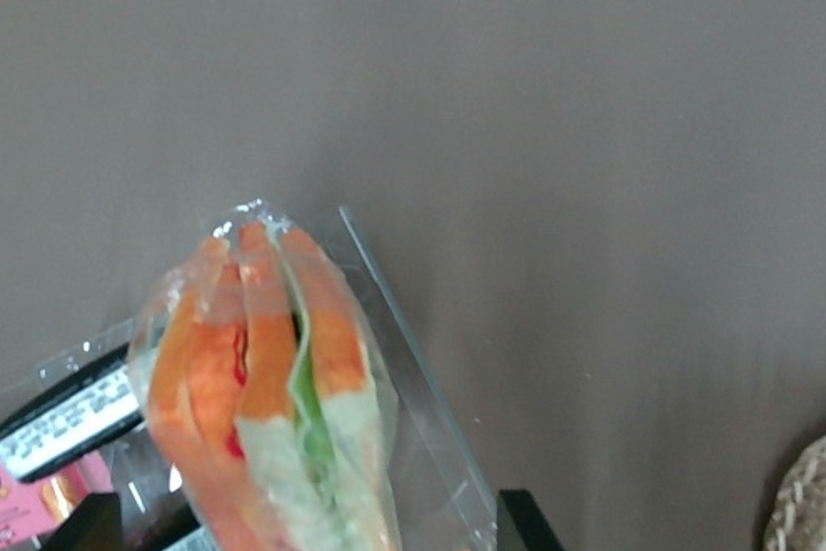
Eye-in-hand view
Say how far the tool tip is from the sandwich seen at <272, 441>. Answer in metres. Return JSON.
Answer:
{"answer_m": 0.020}
